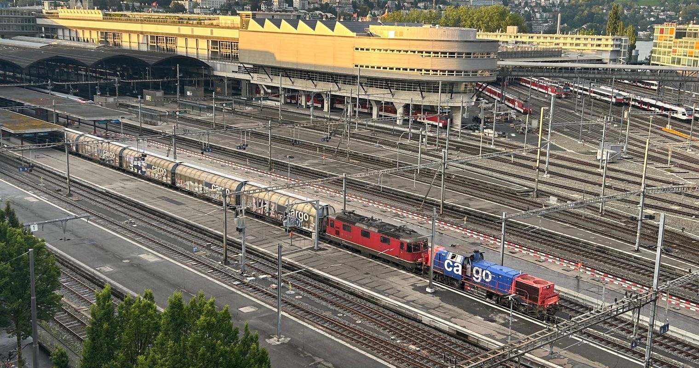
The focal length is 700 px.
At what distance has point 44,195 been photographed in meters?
68.4

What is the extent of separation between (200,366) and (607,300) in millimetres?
28706

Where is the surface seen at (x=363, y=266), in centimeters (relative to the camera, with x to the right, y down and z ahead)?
(104, 590, 5062)

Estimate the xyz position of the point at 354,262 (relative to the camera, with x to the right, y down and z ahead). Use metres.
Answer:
(0.35, 5.74, 51.28)

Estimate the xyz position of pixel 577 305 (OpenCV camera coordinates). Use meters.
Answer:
(14.36, 7.62, 44.28)

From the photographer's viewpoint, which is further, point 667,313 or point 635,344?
point 667,313

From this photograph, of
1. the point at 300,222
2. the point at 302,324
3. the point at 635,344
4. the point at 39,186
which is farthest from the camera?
the point at 39,186

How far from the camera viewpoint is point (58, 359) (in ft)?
98.6

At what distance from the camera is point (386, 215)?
6309 cm

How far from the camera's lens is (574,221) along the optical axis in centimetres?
6347

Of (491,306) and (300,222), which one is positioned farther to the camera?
(300,222)

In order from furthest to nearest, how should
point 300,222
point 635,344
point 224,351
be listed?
1. point 300,222
2. point 635,344
3. point 224,351

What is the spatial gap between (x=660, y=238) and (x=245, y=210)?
37375 millimetres

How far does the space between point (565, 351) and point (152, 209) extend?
133 ft

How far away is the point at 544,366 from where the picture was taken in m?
36.0

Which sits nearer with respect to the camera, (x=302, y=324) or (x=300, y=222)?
(x=302, y=324)

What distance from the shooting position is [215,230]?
192 feet

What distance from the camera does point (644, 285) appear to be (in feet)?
157

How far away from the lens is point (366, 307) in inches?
1714

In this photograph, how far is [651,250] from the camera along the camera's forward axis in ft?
182

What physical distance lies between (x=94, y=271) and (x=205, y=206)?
18850mm

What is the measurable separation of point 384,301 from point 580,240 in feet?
71.6

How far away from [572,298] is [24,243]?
32.5 meters
